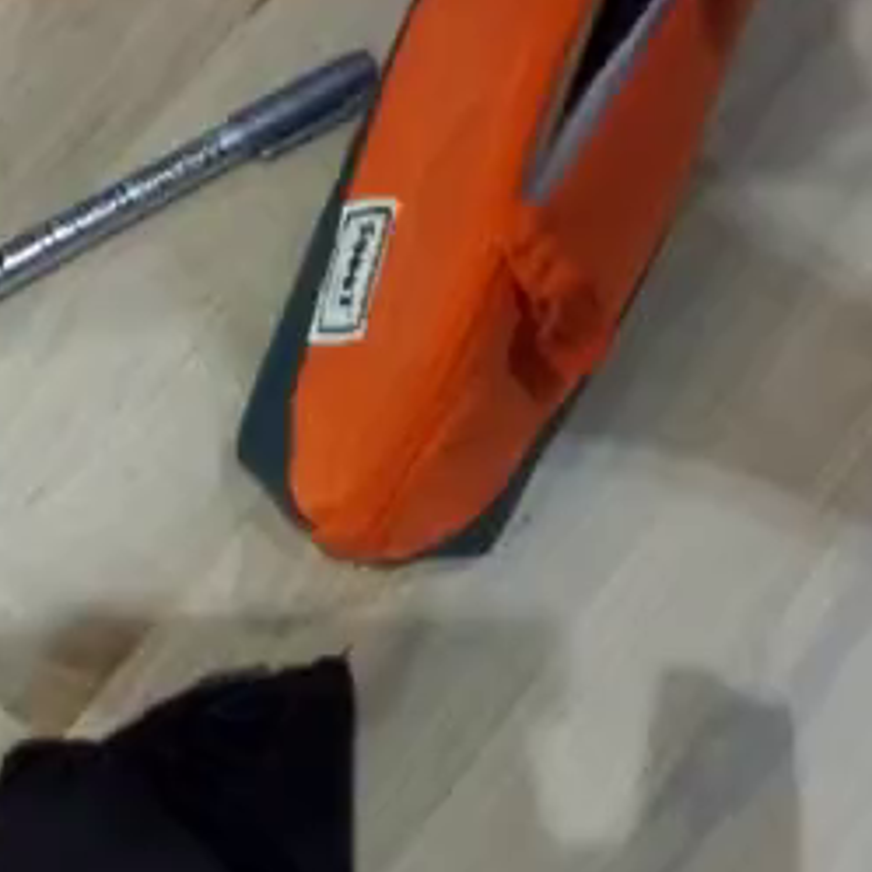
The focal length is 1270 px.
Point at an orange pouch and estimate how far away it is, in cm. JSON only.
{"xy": [495, 271], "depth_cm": 27.0}
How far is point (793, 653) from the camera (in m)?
0.36
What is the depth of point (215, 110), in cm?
36.5
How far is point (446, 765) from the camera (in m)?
0.35
